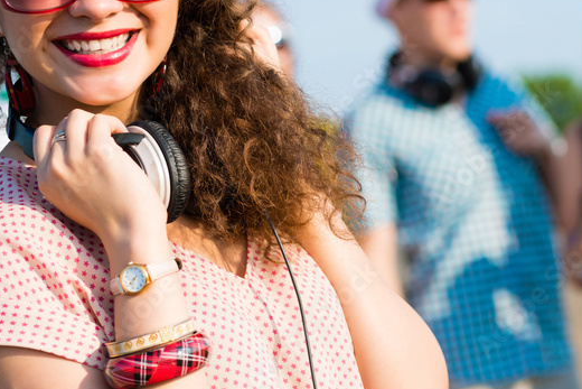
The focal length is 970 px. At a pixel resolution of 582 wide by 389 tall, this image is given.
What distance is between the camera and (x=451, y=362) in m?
4.04

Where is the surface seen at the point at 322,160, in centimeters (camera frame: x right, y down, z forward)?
(7, -7, 200)

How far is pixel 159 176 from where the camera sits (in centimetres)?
156

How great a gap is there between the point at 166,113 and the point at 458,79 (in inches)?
99.6

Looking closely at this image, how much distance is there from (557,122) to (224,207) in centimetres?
4091

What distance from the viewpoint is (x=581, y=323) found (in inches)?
442

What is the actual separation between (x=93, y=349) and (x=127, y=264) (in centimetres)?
14

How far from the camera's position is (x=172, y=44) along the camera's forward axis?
76.4 inches

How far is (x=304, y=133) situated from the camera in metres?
1.98

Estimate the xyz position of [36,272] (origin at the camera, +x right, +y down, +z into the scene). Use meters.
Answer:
(-0.39, 0.12, 1.47)

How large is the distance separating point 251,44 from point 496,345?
2.40 meters

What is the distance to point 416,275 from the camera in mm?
4161

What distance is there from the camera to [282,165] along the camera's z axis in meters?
1.87

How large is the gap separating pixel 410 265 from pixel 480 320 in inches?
15.1

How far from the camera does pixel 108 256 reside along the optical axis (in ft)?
4.96

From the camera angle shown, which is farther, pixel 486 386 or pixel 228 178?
pixel 486 386

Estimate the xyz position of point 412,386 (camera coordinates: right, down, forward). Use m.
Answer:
(0.23, 0.36, 1.88)

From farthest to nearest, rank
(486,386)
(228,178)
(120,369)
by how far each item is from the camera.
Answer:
(486,386)
(228,178)
(120,369)

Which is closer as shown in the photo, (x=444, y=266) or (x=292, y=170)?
(x=292, y=170)

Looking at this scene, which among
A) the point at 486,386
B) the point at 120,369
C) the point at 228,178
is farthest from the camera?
the point at 486,386

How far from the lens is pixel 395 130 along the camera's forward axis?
13.4 ft

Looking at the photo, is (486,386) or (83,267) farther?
(486,386)

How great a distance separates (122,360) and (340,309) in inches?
22.6
